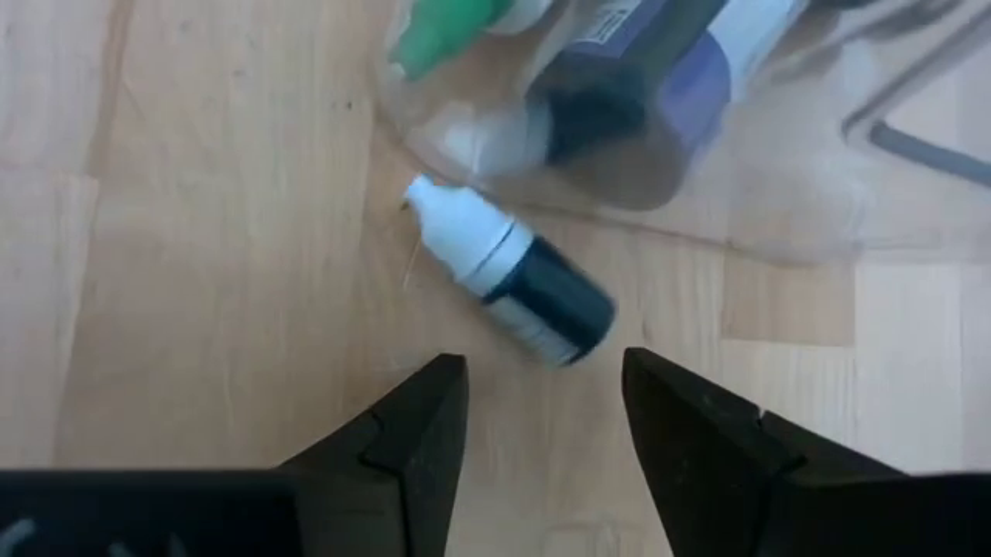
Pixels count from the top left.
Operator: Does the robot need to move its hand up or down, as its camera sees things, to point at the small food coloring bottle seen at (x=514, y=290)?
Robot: up
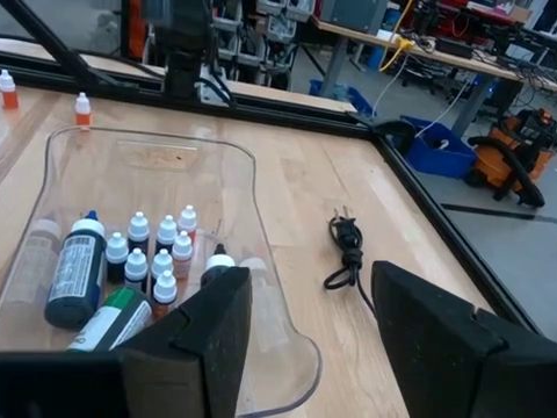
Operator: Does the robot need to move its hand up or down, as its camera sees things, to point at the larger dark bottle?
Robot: down
